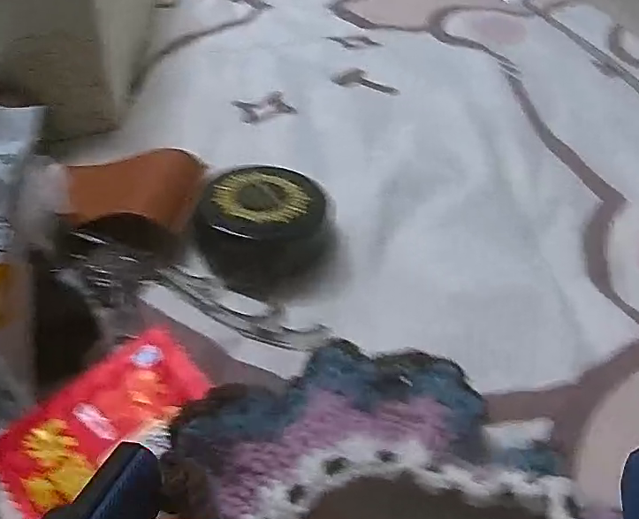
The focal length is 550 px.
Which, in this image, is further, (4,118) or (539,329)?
(539,329)

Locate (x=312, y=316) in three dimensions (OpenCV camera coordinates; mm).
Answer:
(-2, 18, 176)

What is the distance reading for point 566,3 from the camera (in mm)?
393

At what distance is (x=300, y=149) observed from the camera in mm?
240

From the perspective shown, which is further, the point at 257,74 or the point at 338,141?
the point at 257,74

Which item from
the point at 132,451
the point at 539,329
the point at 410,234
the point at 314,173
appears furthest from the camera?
the point at 314,173

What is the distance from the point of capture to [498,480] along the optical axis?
0.346 ft

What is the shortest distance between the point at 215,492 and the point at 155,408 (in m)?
0.034

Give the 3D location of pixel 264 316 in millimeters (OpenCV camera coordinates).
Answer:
(-18, 18, 176)

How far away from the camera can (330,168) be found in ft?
0.753

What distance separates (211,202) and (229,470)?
10.1 centimetres

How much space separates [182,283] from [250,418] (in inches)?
3.04

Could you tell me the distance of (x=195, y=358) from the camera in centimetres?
16.2

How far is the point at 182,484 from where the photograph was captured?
108 mm

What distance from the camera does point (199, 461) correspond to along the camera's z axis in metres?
0.112

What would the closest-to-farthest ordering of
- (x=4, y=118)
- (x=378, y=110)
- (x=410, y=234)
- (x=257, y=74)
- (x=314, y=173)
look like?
(x=4, y=118) < (x=410, y=234) < (x=314, y=173) < (x=378, y=110) < (x=257, y=74)

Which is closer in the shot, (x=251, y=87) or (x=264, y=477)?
(x=264, y=477)

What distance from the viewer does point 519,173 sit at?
0.227 meters

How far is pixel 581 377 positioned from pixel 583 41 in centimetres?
29.2

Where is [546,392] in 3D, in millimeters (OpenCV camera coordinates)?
(67, 39, 149)

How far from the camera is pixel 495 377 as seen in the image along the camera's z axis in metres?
0.155

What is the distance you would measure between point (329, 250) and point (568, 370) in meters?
0.093

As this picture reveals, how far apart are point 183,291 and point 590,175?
7.24 inches
